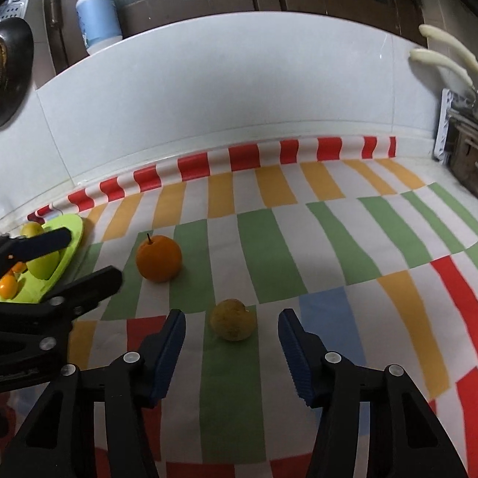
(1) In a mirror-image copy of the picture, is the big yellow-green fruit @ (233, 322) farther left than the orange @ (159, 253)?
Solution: yes
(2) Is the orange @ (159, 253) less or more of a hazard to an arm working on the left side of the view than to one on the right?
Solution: more
